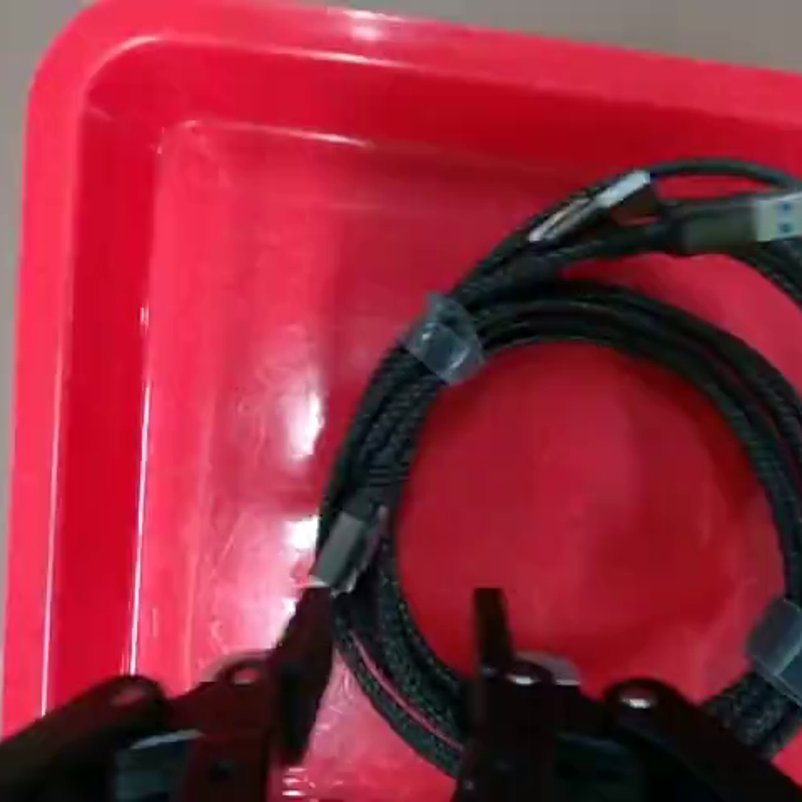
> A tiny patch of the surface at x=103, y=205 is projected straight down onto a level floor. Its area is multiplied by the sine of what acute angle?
15°
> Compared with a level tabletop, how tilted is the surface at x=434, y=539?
1°
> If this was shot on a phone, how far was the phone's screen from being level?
4°
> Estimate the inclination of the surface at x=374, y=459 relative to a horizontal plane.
12°
